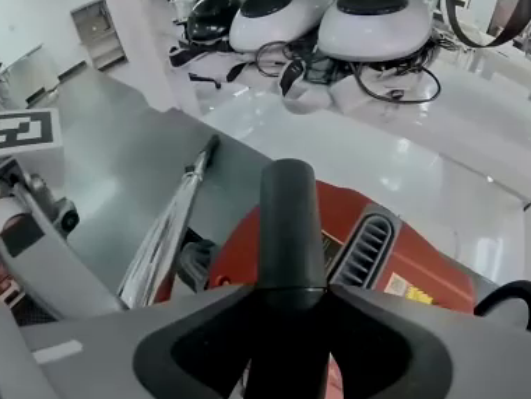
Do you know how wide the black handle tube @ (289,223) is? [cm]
about 3.2 centimetres
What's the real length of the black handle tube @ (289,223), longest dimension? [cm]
about 6.7 centimetres
